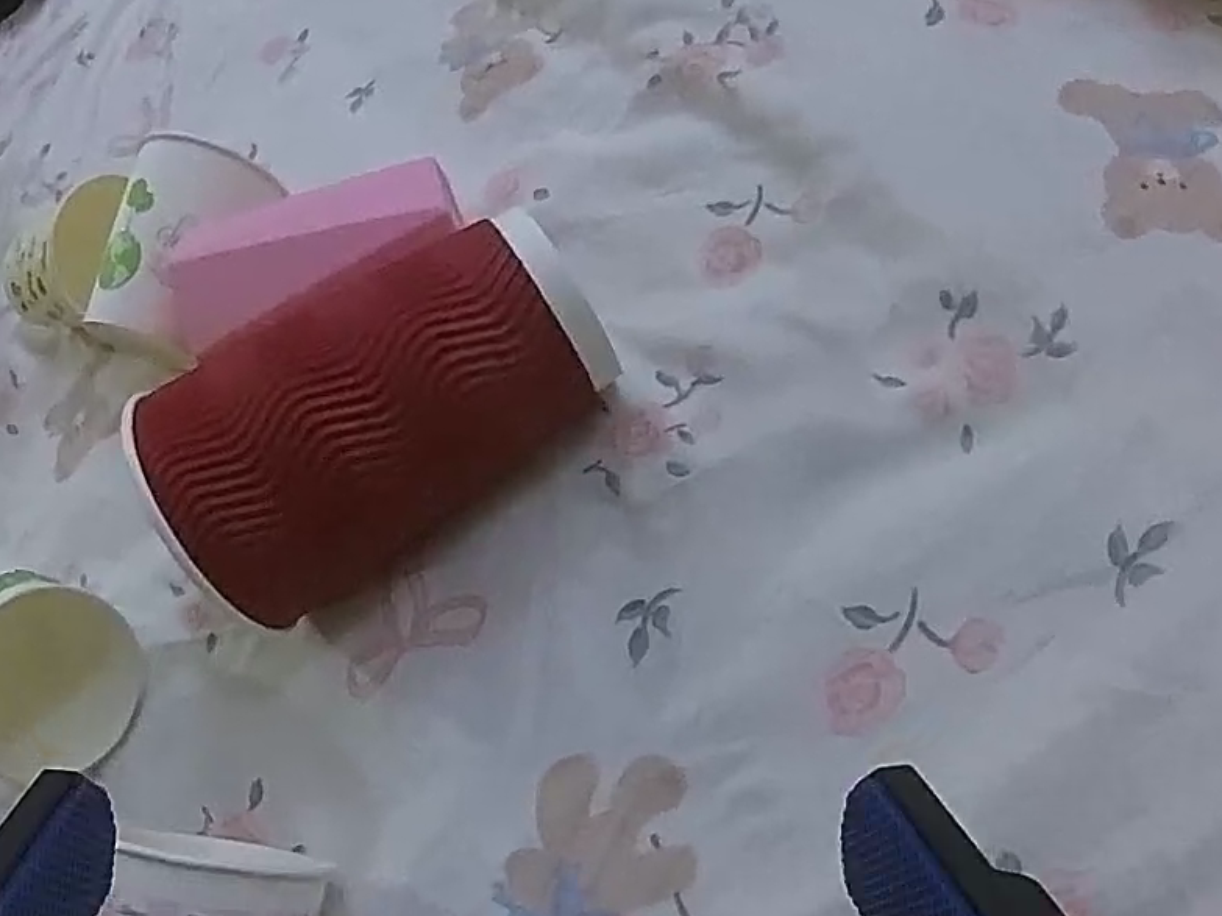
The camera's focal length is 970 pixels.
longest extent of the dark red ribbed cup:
12.8 centimeters
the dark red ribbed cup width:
7.9 centimeters
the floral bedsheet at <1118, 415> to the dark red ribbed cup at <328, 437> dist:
20.6 centimeters
